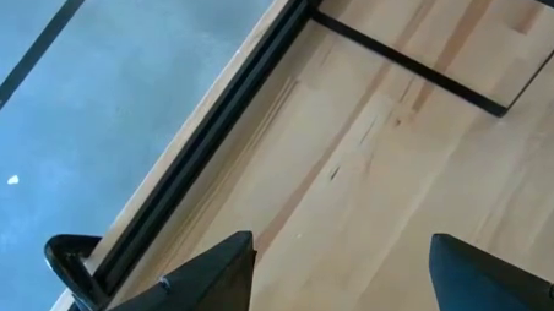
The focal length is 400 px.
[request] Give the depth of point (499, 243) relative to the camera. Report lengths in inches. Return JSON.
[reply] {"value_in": 11.7}
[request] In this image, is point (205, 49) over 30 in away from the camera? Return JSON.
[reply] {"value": true}
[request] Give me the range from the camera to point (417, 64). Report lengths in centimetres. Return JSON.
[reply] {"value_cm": 35.8}
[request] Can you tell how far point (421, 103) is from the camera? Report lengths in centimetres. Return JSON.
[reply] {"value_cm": 34.6}
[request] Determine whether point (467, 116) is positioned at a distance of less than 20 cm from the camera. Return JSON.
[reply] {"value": false}
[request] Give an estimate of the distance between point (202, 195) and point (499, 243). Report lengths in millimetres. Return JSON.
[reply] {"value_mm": 258}
